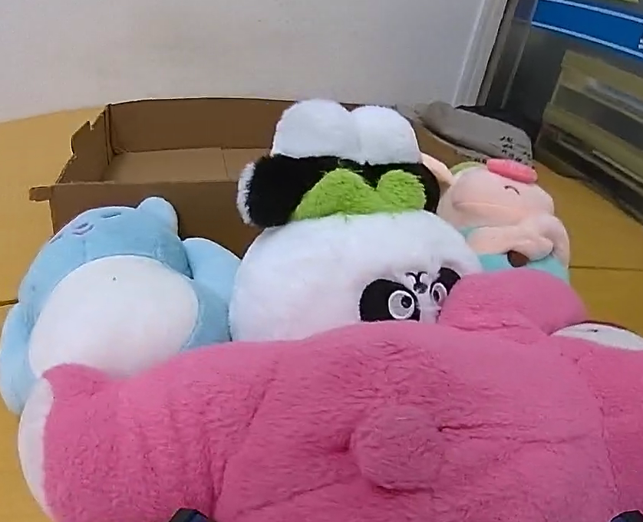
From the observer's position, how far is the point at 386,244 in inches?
9.94

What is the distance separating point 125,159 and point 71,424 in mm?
556

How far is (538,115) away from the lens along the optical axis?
1.15 metres

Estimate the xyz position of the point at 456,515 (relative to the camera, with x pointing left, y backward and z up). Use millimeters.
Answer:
(-39, -122, -76)

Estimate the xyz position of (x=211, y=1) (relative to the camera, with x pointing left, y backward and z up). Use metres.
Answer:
(0.279, -0.973, 0.622)

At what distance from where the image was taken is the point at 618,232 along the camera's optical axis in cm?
72.8

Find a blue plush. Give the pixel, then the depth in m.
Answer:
(109,292), 0.235 m

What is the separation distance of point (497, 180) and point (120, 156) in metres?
0.53

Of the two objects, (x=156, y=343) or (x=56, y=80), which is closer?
(x=156, y=343)

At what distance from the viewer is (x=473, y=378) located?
158 mm

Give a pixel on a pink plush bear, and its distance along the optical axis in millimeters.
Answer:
(370, 499), 127 millimeters

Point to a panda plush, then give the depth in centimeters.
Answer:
[339,261], 24.1 centimeters

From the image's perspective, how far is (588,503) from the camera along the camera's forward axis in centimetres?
14.0

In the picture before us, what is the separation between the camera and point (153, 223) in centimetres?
30.7

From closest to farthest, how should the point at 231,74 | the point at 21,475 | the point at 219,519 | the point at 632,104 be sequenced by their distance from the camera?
1. the point at 219,519
2. the point at 21,475
3. the point at 632,104
4. the point at 231,74

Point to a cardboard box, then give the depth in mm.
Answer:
[147, 169], 606 mm

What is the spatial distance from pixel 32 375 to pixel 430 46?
1.22 meters

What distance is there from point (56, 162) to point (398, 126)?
0.61 meters

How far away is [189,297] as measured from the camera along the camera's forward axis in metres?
0.26

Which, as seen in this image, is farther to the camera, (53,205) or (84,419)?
(53,205)

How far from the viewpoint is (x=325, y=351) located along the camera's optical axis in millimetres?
167

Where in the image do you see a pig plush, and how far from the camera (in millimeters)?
(508,215), 336 millimeters
